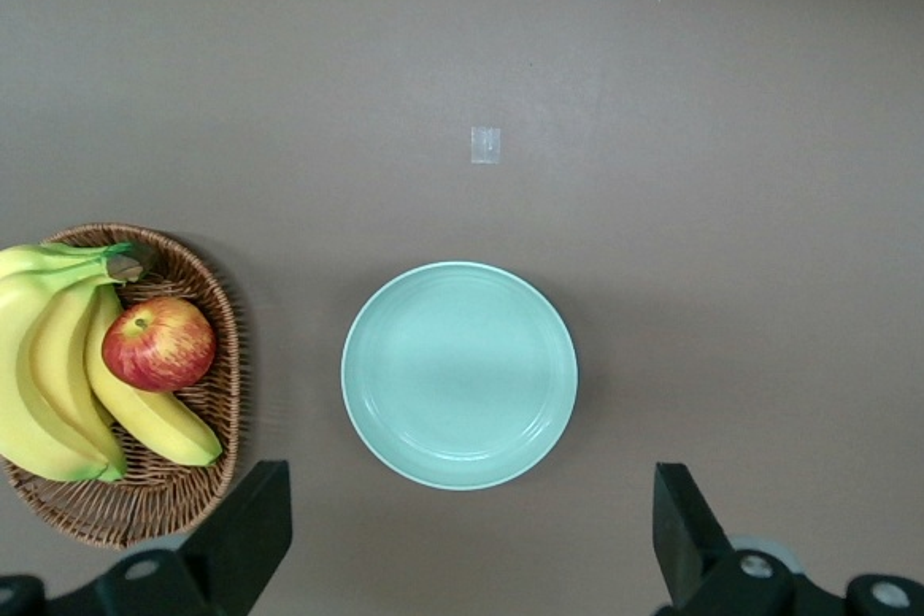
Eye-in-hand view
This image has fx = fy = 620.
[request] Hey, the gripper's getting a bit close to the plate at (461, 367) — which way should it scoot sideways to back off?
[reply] right
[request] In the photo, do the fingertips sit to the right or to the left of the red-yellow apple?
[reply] right
